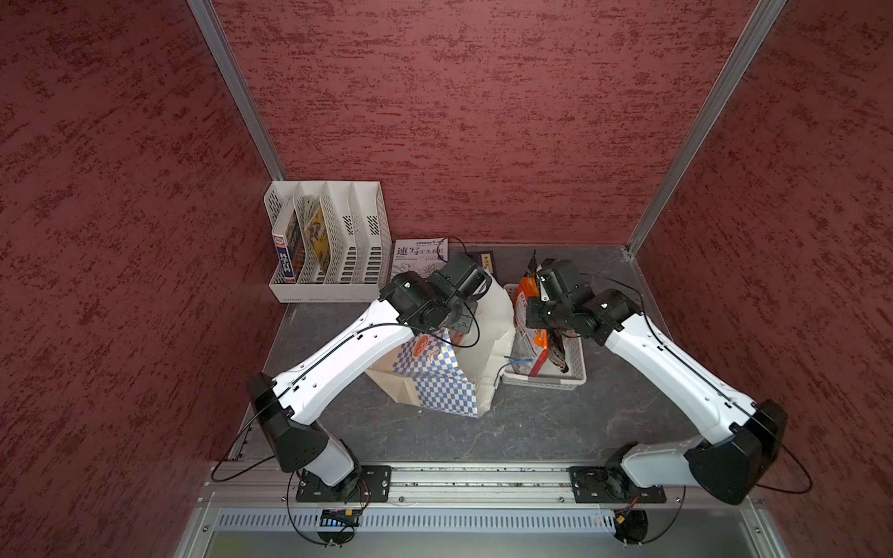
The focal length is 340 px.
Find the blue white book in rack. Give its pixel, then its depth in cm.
(287, 232), 93.7 cm
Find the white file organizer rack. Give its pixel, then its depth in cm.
(315, 223), 99.8 cm
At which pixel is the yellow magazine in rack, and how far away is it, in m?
(316, 230), 1.009 m
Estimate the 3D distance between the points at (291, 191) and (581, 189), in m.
0.916
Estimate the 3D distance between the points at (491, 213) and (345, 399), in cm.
73.1
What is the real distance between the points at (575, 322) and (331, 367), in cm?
37.3
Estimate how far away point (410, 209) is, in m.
1.151
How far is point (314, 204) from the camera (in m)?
1.022
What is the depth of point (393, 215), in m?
1.159
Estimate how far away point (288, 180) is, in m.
1.052
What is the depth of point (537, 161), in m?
1.006
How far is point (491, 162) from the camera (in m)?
1.008
